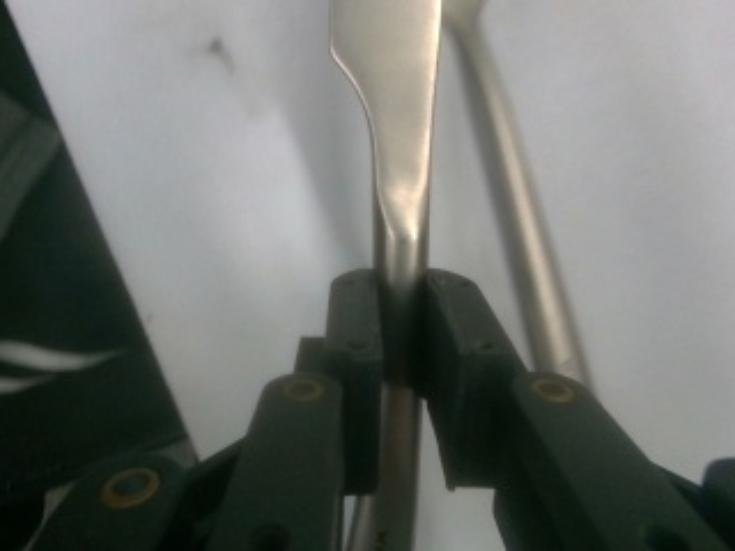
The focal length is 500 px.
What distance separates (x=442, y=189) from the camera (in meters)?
0.135

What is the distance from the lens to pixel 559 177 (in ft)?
0.450

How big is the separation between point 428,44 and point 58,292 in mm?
184

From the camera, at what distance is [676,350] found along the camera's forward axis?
140mm

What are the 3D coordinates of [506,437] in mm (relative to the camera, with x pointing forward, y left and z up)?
(70, -19, -23)

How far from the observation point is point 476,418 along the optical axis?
7.3 centimetres

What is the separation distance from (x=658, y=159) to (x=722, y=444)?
0.082 m

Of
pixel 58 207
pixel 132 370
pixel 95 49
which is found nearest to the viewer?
pixel 95 49

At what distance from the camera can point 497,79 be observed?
0.445 ft

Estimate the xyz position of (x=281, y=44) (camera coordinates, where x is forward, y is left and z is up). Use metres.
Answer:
(0.131, 0.023, 0.061)

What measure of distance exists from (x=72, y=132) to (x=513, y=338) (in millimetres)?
128

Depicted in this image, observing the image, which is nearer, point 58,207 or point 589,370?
point 589,370

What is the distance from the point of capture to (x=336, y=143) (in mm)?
132

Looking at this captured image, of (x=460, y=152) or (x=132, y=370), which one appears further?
(x=132, y=370)

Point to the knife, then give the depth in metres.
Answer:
(398, 127), 0.087 metres

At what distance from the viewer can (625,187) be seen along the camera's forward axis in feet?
0.455

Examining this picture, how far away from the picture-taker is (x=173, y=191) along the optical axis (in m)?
0.129

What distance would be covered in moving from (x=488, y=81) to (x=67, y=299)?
0.591 ft
